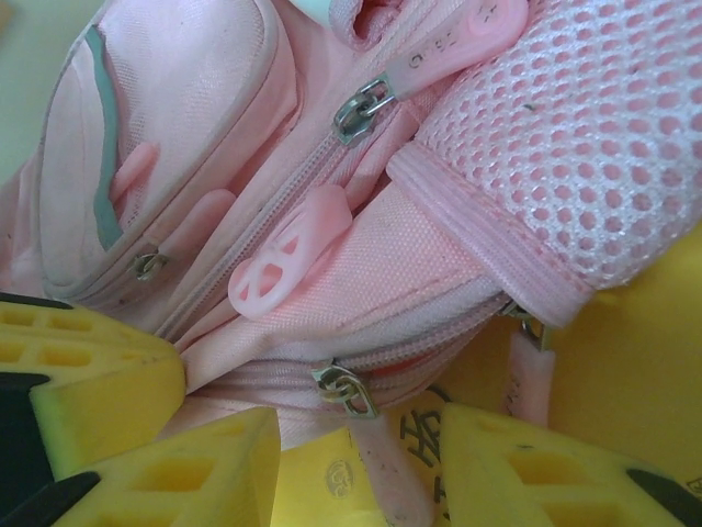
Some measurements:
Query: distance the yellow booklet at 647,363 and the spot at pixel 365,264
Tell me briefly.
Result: About 5.8 cm, straight-line.
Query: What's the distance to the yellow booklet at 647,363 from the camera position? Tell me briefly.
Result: I'd estimate 8.2 cm.
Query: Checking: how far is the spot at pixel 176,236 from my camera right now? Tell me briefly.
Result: Roughly 14.5 cm from the viewpoint.
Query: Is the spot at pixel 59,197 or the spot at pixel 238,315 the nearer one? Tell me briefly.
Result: I'd say the spot at pixel 238,315.
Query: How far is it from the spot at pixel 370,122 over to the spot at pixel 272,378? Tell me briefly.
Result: approx 6.8 cm
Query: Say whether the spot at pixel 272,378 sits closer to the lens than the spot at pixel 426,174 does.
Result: No.
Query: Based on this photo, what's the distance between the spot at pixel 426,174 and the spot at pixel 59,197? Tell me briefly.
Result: Somewhere around 19.5 cm.
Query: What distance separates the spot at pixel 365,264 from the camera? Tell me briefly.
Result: Maybe 9.2 cm.
